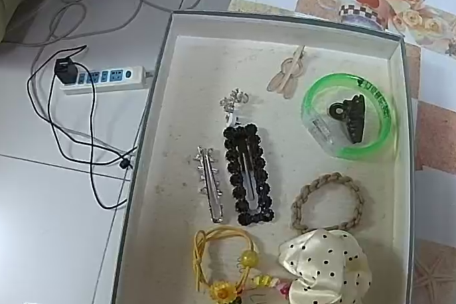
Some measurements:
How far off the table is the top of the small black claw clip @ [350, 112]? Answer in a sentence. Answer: The top of the small black claw clip @ [350, 112] is 21 mm above the table.
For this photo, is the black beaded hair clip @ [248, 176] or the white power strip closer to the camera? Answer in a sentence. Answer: Weighing the black beaded hair clip @ [248, 176] against the white power strip for camera distance, the nearer is the black beaded hair clip.
